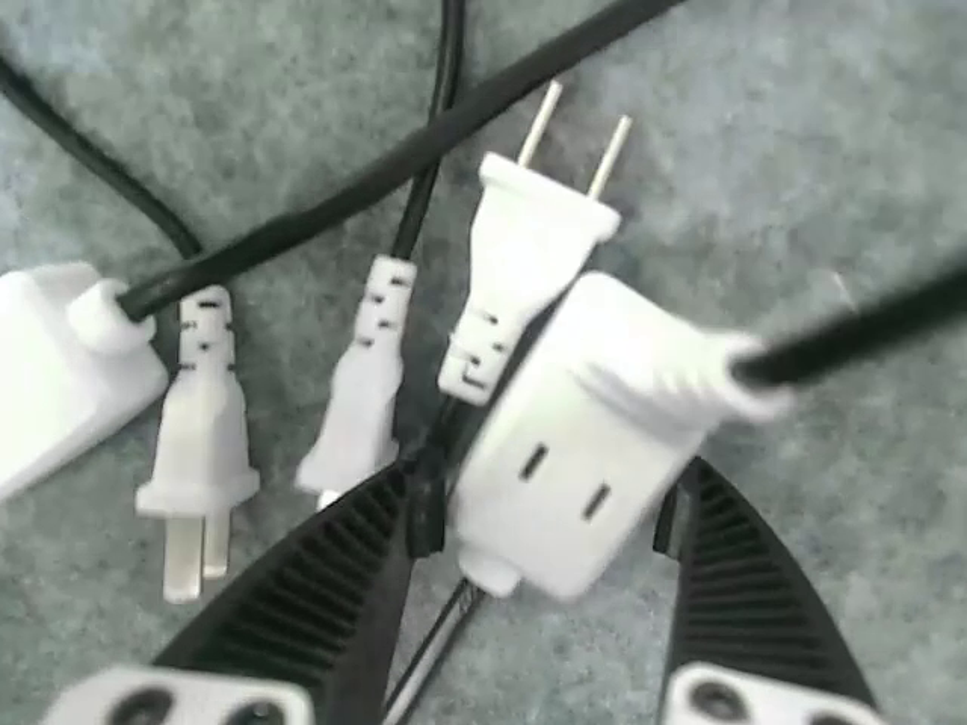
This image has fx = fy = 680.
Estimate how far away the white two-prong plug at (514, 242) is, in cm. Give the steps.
Physical size ≈ 2.1 cm
Edges: (471, 234), (588, 257)
Apparent size = √((588 − 471)² + (257 − 234)²) = 119 px
Distance from the camera = focal length × physical size / apparent size = 680 × 2.1 / 119 = 12.0 cm
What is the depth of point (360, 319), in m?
0.13
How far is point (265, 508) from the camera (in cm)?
14.2
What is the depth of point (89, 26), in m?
0.13
